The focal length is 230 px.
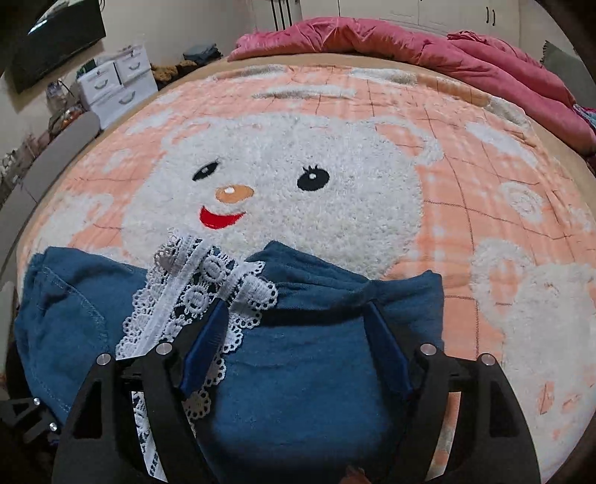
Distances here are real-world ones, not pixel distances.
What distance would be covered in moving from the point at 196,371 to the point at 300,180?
0.160 meters

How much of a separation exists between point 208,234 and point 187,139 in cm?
19.2

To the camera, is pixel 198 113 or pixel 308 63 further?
pixel 308 63

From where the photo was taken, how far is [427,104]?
26.4 centimetres

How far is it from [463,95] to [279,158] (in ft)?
1.368

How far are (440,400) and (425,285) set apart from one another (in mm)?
65

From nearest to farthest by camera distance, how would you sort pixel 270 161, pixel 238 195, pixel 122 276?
1. pixel 122 276
2. pixel 238 195
3. pixel 270 161

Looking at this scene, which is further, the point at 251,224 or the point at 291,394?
the point at 251,224

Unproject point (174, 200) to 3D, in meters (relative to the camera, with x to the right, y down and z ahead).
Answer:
(-0.117, -0.043, 0.195)

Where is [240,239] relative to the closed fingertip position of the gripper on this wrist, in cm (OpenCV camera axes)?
(-4.0, -4.0, 2.9)

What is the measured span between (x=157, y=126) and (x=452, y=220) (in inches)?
18.37

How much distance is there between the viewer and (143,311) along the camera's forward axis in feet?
0.354

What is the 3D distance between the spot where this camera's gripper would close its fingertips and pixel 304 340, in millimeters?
31

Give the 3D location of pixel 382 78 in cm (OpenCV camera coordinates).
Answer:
(17.2, -33.2, 34.3)

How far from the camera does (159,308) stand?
0.103 meters

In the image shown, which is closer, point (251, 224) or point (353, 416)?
point (353, 416)

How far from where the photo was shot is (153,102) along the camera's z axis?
1.568 ft

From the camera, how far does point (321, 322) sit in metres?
0.104

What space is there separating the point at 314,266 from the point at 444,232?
0.100 m

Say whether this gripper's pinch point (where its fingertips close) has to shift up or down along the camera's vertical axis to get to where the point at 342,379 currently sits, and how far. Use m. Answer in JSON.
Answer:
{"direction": "down", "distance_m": 0.022}

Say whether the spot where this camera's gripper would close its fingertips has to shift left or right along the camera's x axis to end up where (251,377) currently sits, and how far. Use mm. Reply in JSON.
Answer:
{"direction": "left", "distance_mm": 21}

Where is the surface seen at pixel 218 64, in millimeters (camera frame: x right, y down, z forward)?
(-362, -835, 769)

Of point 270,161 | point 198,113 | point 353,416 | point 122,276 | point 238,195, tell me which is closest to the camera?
point 353,416

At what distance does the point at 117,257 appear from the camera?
0.160 meters

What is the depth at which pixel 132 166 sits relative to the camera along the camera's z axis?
255 mm

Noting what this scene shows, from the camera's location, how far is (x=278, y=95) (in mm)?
319

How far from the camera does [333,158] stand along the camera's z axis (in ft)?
0.653
